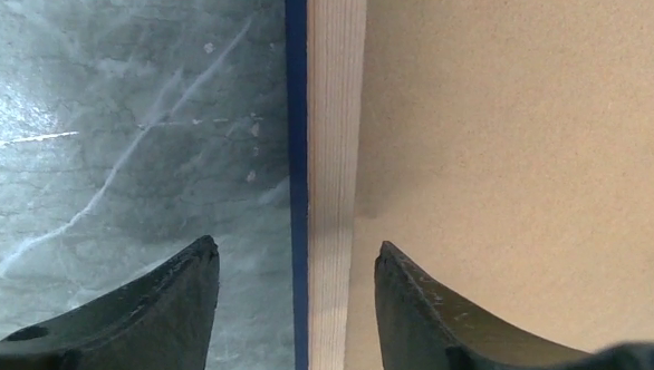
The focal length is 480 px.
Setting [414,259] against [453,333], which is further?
[414,259]

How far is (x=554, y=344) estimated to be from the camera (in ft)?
0.243

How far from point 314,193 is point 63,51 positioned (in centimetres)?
7.1

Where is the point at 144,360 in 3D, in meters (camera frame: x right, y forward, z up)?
(-0.032, 0.083, -0.031)

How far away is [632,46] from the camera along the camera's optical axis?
16.3cm

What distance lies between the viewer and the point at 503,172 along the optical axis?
0.571 ft

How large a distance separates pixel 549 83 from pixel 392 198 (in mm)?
64

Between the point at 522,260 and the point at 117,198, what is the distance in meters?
0.163

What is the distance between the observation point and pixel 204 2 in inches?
4.64

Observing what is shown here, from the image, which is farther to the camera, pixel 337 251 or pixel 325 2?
pixel 337 251

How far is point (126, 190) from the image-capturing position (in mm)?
137

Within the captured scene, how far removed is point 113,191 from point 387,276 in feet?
0.264

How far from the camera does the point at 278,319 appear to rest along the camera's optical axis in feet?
0.619

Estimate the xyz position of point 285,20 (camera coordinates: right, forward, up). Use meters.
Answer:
(-0.011, 0.127, 0.043)

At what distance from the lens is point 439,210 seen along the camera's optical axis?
17.3 cm

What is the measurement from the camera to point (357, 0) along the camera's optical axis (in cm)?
11.1

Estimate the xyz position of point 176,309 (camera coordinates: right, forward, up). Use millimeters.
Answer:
(-32, 102, -27)

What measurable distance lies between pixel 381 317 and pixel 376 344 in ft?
0.266

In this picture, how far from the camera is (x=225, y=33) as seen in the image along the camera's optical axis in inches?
4.86

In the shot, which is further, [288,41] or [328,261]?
[328,261]

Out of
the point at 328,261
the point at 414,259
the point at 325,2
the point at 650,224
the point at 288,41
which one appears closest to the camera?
the point at 325,2

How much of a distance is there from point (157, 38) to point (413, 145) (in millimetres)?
82

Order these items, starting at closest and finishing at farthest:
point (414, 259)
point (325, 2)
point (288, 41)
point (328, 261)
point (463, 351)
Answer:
point (463, 351) < point (325, 2) < point (288, 41) < point (328, 261) < point (414, 259)
